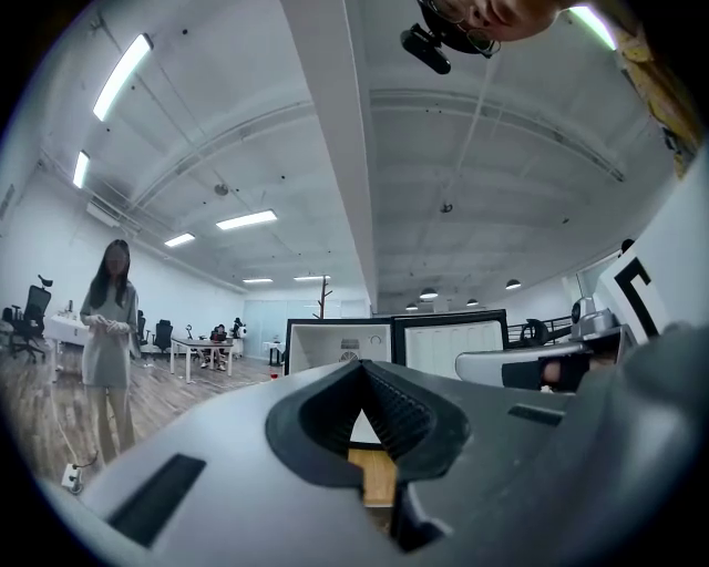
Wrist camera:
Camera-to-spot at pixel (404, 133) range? The estimated depth of the spot at pixel (404, 133) from the camera is 1.72 metres.
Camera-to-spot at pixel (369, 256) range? The estimated depth of the spot at pixel (369, 256) from the camera is 2.18 metres.
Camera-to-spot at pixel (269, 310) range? The estimated depth of the spot at pixel (269, 310) from the camera is 5.55 metres.
